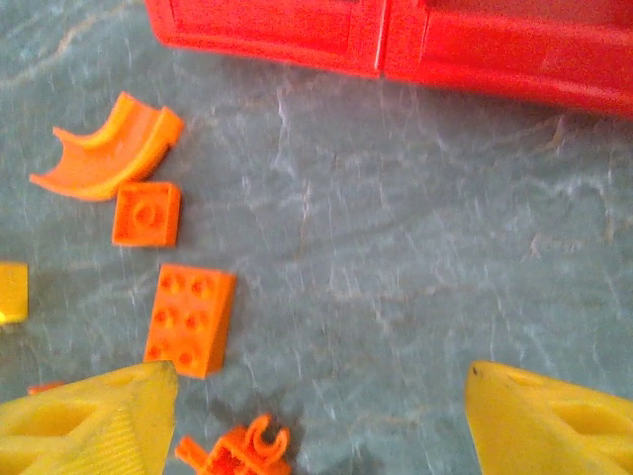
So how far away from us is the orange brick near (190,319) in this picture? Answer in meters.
0.177
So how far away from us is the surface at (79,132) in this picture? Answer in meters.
0.234
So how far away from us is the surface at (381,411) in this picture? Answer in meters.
0.173
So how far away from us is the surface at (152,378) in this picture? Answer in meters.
0.081
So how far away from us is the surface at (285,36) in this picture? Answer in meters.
0.176
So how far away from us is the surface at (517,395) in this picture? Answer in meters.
0.072
